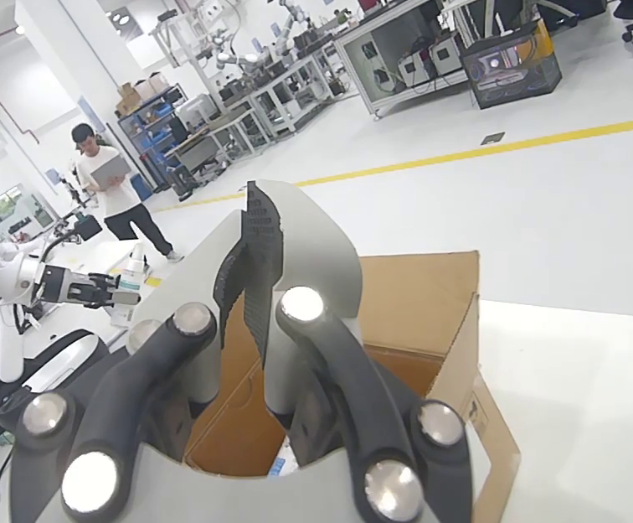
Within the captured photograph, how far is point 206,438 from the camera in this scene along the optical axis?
1.832 feet

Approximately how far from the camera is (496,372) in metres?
0.619

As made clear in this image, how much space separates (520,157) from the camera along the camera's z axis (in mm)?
2284

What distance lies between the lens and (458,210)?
2.201 m

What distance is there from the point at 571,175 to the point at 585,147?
0.237m

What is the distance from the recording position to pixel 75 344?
2226 millimetres

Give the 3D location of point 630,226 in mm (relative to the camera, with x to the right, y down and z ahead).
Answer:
(1141, -124, 1573)

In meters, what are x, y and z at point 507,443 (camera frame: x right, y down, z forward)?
(0.209, 0.201, 0.490)

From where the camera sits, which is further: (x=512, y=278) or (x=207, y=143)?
(x=207, y=143)

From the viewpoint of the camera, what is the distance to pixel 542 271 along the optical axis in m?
1.625

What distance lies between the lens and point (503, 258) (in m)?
1.773

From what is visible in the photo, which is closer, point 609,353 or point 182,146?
point 609,353

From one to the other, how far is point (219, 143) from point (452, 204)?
3800mm

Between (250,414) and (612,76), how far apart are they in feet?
9.587

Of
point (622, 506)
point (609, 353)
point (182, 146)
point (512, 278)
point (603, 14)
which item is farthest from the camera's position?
point (182, 146)

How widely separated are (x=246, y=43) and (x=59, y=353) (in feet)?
18.529

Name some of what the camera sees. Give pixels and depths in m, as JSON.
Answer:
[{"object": "box", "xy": [428, 305], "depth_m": 0.502}]

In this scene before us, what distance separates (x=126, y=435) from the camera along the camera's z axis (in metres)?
0.062
